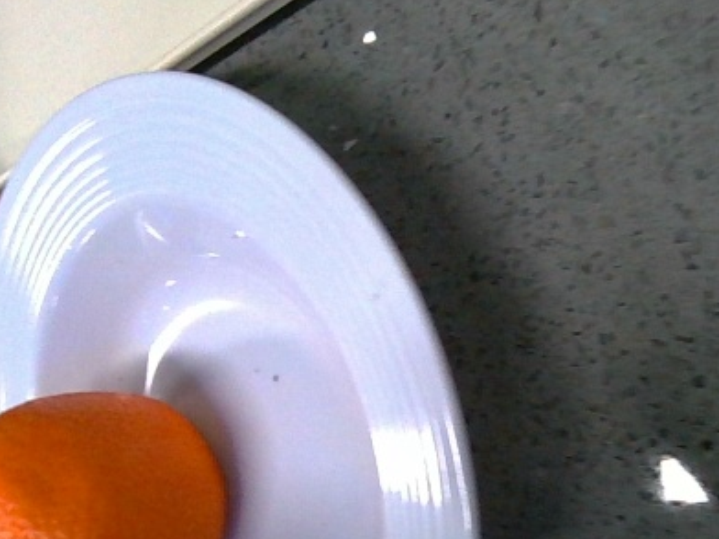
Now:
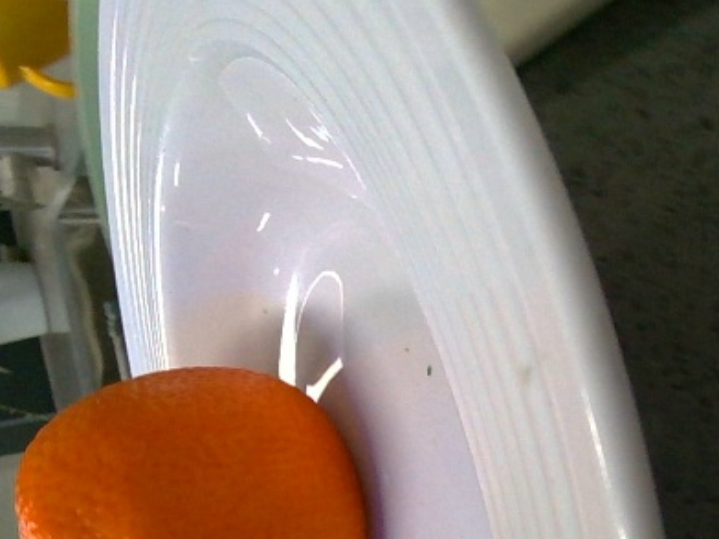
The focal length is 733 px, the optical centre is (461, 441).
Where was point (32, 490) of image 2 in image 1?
moved
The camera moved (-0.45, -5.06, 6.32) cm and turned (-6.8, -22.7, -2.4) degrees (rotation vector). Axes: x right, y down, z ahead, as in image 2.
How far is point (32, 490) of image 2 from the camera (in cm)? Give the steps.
In image 1: it moved, so can't triangulate
Depth ~ 12.6 cm
